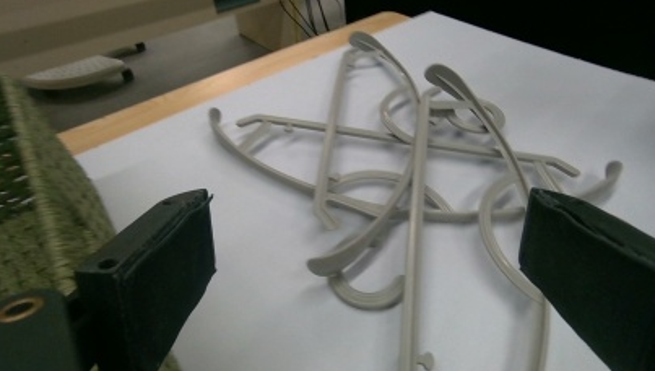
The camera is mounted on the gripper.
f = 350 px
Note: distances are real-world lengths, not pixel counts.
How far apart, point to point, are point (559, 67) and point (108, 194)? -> 23.1 inches.
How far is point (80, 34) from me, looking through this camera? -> 45.9 inches.
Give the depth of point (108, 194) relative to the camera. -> 13.5 inches.
